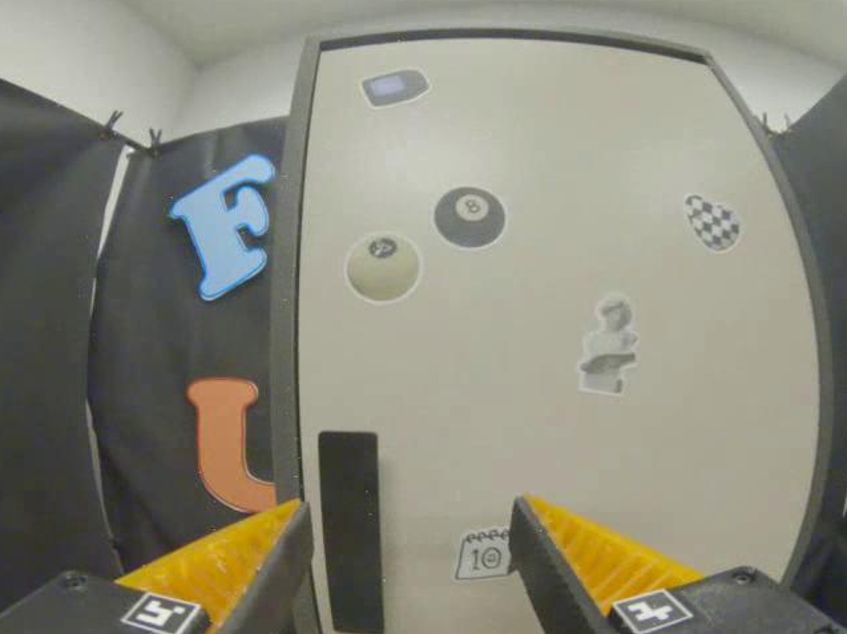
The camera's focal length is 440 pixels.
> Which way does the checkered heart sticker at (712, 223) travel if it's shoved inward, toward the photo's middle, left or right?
left
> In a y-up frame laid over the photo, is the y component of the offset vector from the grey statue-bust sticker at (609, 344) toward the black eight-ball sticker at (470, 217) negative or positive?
positive
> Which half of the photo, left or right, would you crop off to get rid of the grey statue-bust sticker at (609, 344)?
right
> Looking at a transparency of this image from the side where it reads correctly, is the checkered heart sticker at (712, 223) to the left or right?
right
